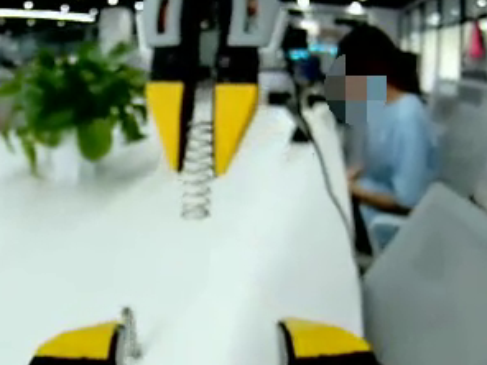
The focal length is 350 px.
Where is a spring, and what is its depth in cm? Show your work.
Pixel: (199, 165)
Edges: (197, 122), (197, 219)
Span in the image = 219 - 122 = 97 px
True span ~ 5.3 cm
Depth = focal length * true span / span in the image = 350 * 5.3 / 97 = 19.1 cm
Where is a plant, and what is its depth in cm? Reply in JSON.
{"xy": [86, 91], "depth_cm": 63.2}
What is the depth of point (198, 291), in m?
0.386
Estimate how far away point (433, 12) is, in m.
4.173
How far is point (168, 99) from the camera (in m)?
0.183
